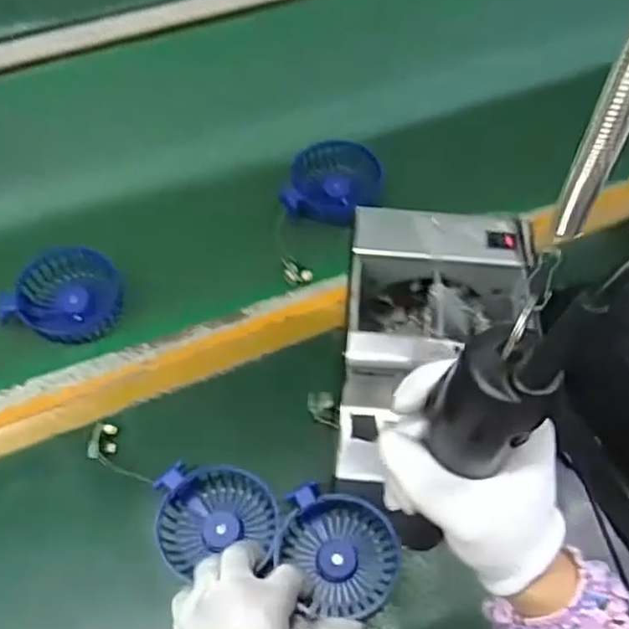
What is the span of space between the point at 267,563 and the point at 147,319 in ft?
1.423

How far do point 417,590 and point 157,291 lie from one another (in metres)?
0.496

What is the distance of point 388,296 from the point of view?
488mm

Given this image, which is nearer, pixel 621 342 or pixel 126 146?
pixel 621 342

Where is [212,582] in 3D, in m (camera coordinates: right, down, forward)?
(-0.067, 0.179, 0.404)

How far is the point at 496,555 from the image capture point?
0.929 ft

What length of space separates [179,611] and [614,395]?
14.66 inches

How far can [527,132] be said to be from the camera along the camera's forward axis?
67.6cm

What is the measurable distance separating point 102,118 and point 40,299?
0.896 feet

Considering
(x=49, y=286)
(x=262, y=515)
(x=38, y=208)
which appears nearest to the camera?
(x=262, y=515)

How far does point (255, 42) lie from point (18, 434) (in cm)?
51.2

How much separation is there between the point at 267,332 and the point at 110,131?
13.83 inches

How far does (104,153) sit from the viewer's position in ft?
2.511

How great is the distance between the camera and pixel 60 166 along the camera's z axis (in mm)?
756

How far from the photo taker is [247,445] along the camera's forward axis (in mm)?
581

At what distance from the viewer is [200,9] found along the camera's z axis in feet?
2.616

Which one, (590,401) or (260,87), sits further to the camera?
(260,87)

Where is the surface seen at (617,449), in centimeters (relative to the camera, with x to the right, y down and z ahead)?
(24.7, 11.1, 50.0)

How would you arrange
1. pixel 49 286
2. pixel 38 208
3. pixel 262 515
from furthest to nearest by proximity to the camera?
pixel 38 208 > pixel 49 286 > pixel 262 515

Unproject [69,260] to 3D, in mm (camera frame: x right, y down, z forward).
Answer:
(-224, -46, 603)

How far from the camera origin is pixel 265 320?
57.7 centimetres

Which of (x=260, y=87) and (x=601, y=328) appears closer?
(x=601, y=328)

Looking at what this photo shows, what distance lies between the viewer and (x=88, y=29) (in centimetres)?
79.8
